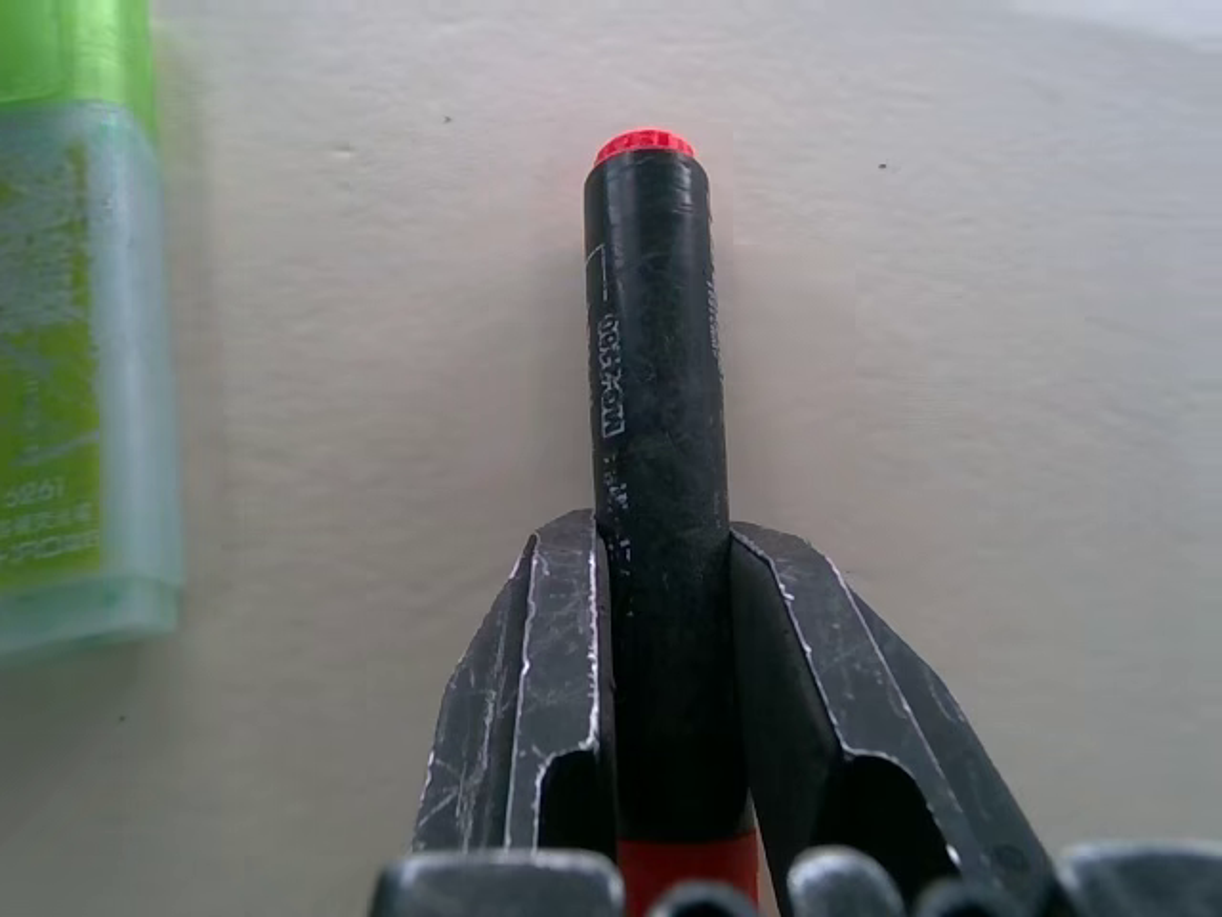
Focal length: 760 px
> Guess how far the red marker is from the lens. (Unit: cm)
~9.1 cm
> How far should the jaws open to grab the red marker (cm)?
~1.6 cm
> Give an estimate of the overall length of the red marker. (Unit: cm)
~8.9 cm
